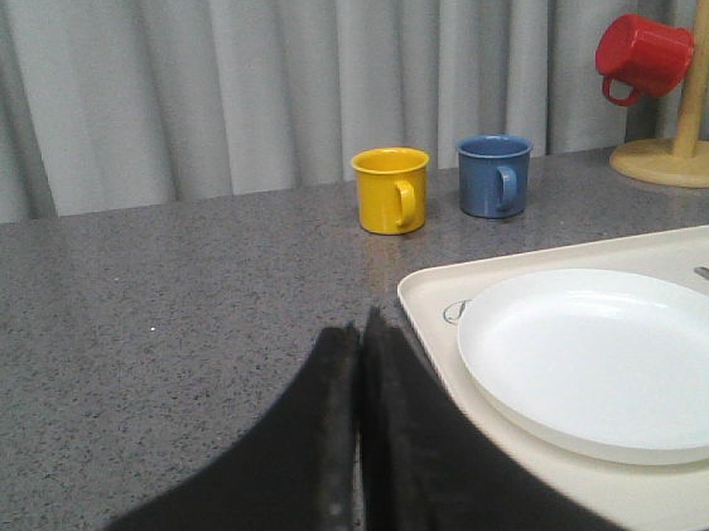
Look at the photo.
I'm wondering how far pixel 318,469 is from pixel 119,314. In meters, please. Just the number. 0.486
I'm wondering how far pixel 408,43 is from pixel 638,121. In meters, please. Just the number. 0.349
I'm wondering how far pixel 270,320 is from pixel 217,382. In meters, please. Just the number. 0.080
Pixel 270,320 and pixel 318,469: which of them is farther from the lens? pixel 270,320
